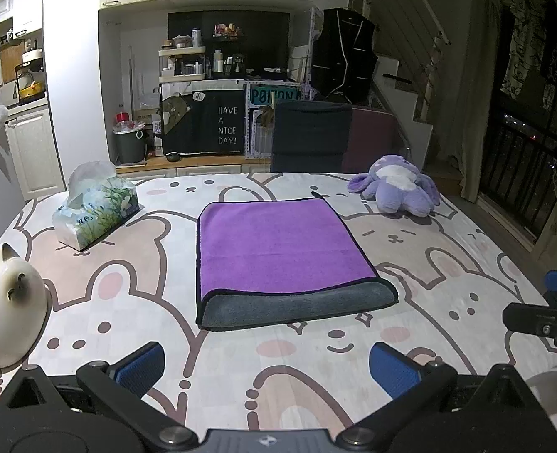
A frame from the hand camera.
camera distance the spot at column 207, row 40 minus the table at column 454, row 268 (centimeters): 137.5
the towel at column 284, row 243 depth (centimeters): 55.2
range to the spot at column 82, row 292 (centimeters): 41.1
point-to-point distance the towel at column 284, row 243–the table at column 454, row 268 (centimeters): 34.3
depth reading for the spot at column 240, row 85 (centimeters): 203.9
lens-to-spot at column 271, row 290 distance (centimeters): 44.9
